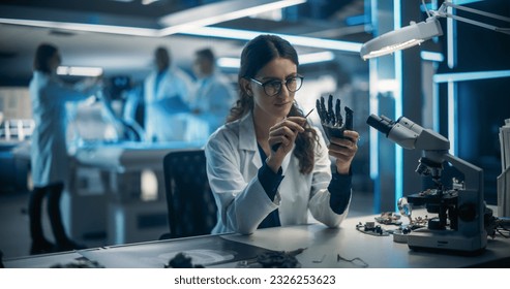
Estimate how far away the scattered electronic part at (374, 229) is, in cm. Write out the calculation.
Opposite edges: (355, 227), (390, 233)
Physical size ≈ 11.6 cm
Size in pixels = sqrt((390 - 355)^2 + (233 - 227)^2) = 36 px
Focal length ≈ 530 px
Depth = focal length * physical size / size in pixels = 530 * 11.6 / 36 = 170.8 cm
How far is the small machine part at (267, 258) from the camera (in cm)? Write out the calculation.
Opposite edges: (236, 265), (298, 260)
Physical size ≈ 16.2 cm
Size in pixels = sqrt((298 - 236)^2 + (265 - 260)^2) = 62 px
Depth = focal length * physical size / size in pixels = 530 * 16.2 / 62 = 138.5 cm
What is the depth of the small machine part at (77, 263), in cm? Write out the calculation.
Opposite edges: (49, 266), (104, 266)
Physical size ≈ 14.1 cm
Size in pixels = 104 - 49 = 55 px
Depth = focal length * physical size / size in pixels = 530 * 14.1 / 55 = 135.9 cm
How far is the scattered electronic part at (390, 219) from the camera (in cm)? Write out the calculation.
Opposite edges: (375, 217), (400, 219)
Physical size ≈ 9.4 cm
Size in pixels = sqrt((400 - 375)^2 + (219 - 217)^2) = 25 px
Depth = focal length * physical size / size in pixels = 530 * 9.4 / 25 = 199.3 cm
